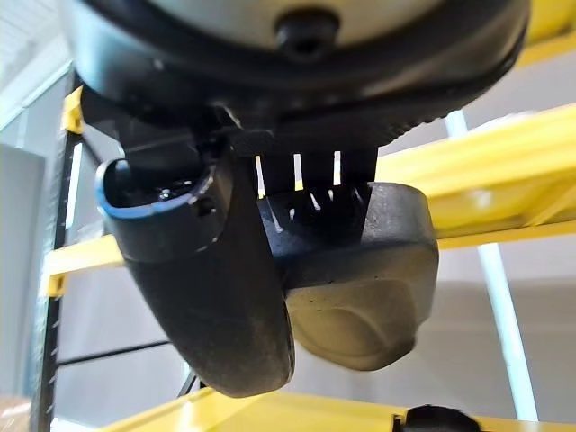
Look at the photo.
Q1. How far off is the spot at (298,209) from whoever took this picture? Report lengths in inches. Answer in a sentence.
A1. In camera coordinates, the spot at (298,209) has a depth of 4 in.

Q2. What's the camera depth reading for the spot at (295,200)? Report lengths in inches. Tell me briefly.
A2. The scene depth at the spot at (295,200) is 4 in.

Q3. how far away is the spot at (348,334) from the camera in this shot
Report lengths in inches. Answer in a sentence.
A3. The z-distance from the camera to the spot at (348,334) is 4 in.

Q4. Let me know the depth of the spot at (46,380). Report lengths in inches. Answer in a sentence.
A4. As far as I can tell, the spot at (46,380) is 24 in from the camera.

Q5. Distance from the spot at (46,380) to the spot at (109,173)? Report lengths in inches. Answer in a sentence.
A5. The spot at (46,380) lies at a distance from the spot at (109,173) of about 34 in.

